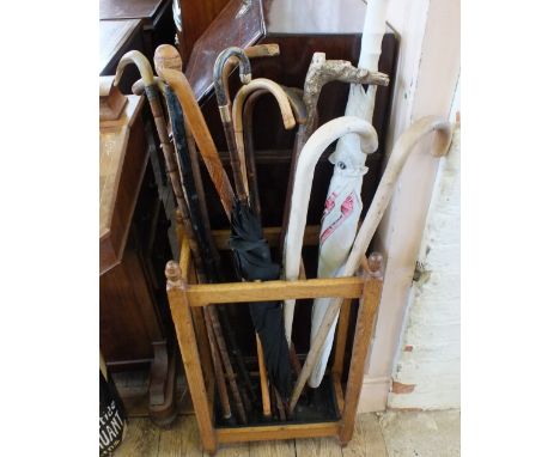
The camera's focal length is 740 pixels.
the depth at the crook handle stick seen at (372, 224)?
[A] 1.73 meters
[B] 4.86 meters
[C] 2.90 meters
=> [A] 1.73 meters
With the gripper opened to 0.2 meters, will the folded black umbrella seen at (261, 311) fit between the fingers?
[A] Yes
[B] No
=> [A] Yes
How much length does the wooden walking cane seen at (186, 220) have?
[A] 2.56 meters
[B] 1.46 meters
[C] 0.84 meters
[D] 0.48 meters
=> [C] 0.84 meters
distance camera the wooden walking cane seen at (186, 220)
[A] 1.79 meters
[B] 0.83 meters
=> [A] 1.79 meters
